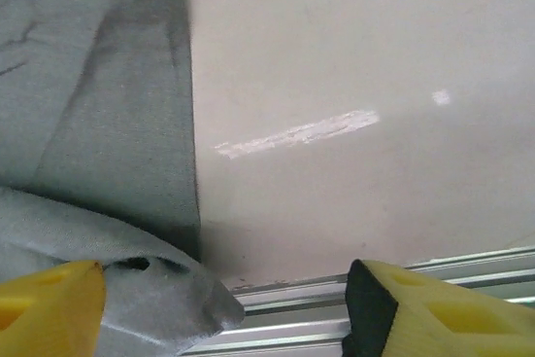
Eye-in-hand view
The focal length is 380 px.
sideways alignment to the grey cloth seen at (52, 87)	left 78 mm
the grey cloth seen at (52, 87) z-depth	170 mm
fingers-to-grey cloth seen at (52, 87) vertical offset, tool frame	up 18 mm
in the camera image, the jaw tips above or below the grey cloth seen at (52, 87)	below
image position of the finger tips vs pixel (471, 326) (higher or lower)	higher
